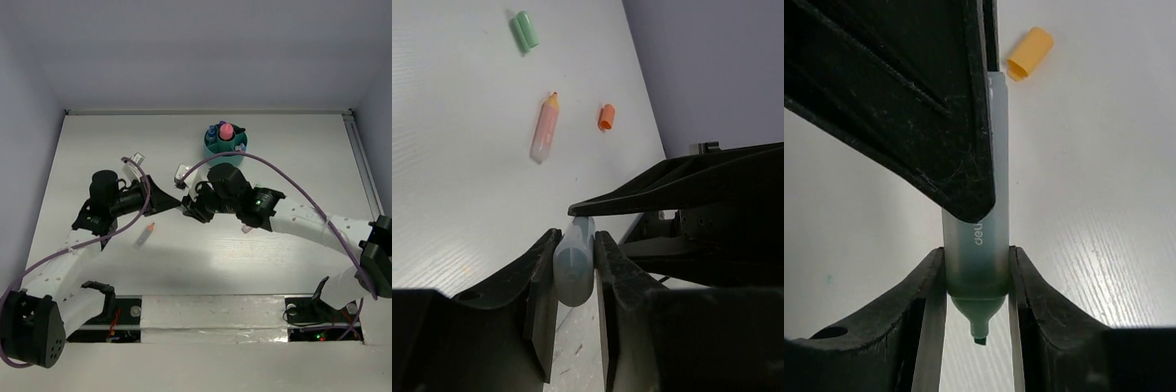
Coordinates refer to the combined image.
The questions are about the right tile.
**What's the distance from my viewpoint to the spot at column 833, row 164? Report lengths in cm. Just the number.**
32

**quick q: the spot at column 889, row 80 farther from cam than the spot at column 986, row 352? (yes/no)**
no

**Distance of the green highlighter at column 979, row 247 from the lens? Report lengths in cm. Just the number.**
13

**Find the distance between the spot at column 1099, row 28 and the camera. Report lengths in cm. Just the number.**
35

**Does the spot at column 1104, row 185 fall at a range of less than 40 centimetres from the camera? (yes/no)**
yes

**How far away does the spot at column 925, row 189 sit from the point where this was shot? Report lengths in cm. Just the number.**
12

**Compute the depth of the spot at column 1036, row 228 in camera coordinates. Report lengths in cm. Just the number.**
32

